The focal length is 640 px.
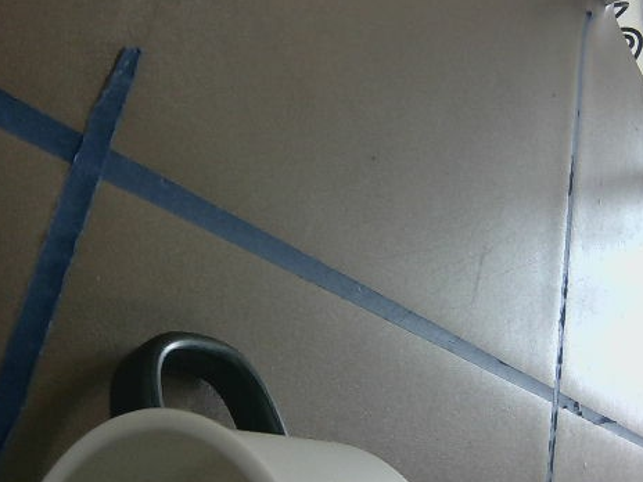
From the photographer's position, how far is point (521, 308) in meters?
0.433

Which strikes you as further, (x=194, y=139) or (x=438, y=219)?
(x=438, y=219)

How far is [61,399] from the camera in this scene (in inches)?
7.17

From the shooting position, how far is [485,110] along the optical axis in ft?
1.325

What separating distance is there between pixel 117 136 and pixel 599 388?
1.604 feet

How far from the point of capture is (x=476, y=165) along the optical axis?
1.280 feet

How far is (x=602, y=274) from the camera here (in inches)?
22.53

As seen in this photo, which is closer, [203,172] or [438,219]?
[203,172]

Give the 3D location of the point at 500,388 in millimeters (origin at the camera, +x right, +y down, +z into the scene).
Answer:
(112, 92, 403)

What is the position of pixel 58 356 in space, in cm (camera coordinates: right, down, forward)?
(-7.4, 3.3, 18.2)

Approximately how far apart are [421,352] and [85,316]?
192 millimetres

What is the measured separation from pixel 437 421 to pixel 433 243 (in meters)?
0.095

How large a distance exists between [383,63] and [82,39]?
0.165 meters

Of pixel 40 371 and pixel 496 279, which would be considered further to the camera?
pixel 496 279

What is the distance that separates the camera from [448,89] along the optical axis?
0.368 meters

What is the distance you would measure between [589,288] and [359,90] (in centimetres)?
33.8

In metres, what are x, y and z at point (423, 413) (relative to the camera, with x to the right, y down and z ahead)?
(0.052, 0.089, 0.332)

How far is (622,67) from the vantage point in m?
0.654

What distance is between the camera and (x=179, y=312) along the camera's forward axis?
21.6 cm

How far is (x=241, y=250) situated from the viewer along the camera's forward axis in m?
0.239

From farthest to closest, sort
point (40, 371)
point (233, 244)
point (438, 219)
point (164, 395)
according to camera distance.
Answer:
point (438, 219)
point (233, 244)
point (164, 395)
point (40, 371)

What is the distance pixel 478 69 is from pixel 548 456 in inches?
10.74

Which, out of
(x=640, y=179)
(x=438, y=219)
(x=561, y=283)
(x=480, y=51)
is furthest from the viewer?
(x=640, y=179)
